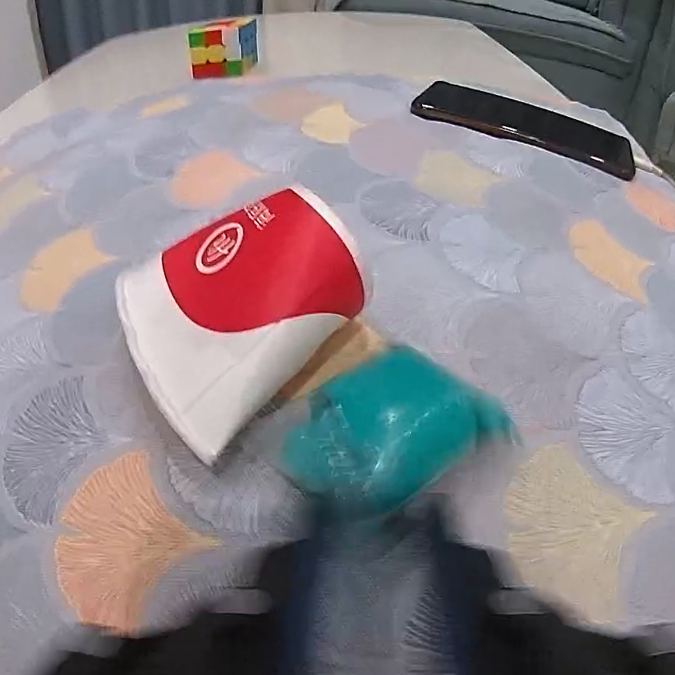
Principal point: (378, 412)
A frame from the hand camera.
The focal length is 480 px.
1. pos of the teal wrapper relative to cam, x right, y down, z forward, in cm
(0.2, 0.8, 11.7)
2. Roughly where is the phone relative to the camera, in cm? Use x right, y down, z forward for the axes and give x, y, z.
(10.2, -18.6, 28.6)
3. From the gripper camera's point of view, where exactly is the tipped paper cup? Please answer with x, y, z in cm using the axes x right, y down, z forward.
(-3.7, -2.4, 13.3)
